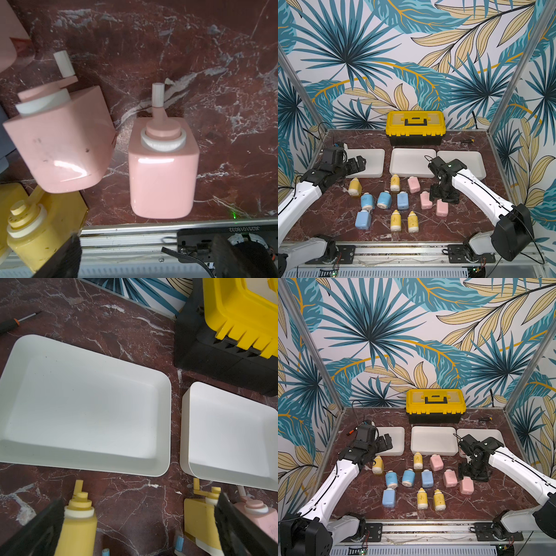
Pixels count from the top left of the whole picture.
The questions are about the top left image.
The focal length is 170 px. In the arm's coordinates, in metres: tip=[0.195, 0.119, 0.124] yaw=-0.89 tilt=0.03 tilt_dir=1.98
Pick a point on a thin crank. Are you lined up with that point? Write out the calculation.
Thin crank: at (158, 96)
Where the gripper would land: (148, 192)
Offset right in the image ≈ 0.008 m
Offset up in the image ≈ 0.057 m
Image right, in the arm's axes = (cos(yaw), sin(yaw)) = (cos(-0.89), sin(-0.89)) = (0.629, -0.777)
Image up, in the arm's axes = (-sin(yaw), cos(yaw)) = (0.777, 0.629)
Move = offset right * image right + offset up * image up = 0.008 * (0.629, -0.777) + 0.057 * (0.777, 0.629) = (0.049, 0.030) m
New position = tip + move = (0.195, 0.119) + (0.049, 0.030) = (0.244, 0.149) m
Length of the move = sqrt(0.049^2 + 0.030^2) = 0.057 m
Lined up (within 0.02 m)? 0.057 >= 0.02, so no
